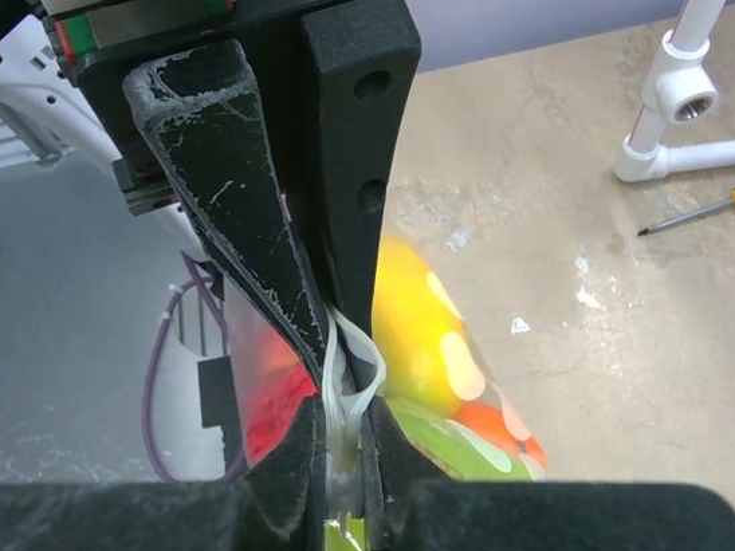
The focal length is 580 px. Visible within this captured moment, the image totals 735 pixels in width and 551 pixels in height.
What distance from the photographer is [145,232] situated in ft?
2.097

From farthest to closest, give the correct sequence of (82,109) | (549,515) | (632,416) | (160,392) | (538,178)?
(538,178) → (160,392) → (632,416) → (82,109) → (549,515)

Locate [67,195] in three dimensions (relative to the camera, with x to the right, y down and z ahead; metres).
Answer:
(-0.352, -0.095, 0.675)

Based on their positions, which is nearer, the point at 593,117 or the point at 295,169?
the point at 295,169

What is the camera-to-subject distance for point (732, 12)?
688 mm

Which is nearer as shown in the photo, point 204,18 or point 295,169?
point 204,18

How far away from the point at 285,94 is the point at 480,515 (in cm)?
10.6

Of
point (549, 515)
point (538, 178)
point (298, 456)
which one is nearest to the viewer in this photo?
point (549, 515)

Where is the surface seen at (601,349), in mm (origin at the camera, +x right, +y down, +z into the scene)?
(214, 68, 536)

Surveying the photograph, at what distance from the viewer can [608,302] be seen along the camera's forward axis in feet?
1.819

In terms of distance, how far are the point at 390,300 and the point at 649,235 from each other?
0.434m

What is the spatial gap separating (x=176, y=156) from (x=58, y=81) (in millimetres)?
340

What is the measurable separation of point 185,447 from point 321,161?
1.555 feet

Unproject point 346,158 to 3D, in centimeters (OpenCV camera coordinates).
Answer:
(-0.5, -2.5, 12.7)

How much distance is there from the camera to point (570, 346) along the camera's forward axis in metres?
0.540

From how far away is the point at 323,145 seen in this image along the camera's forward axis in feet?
0.395

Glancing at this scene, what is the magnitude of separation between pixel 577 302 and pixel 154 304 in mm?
422

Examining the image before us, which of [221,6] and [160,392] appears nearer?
[221,6]

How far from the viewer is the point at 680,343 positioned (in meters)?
0.530

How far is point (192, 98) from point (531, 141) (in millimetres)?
593

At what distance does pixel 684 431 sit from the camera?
0.498m

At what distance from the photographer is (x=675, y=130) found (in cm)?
62.8

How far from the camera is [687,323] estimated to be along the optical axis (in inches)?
21.15
